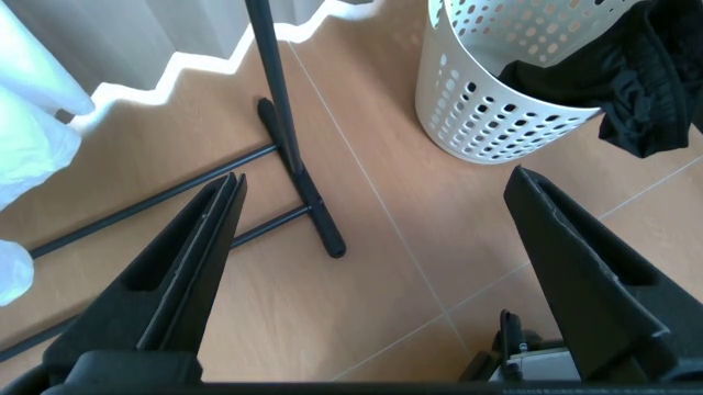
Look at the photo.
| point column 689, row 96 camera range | 0.528 m |
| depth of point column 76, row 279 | 0.749 m |
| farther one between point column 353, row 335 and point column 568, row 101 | point column 353, row 335 |
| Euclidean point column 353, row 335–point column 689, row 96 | 0.694 m |
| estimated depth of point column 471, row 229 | 0.820 m |
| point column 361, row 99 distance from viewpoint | 0.915 m |
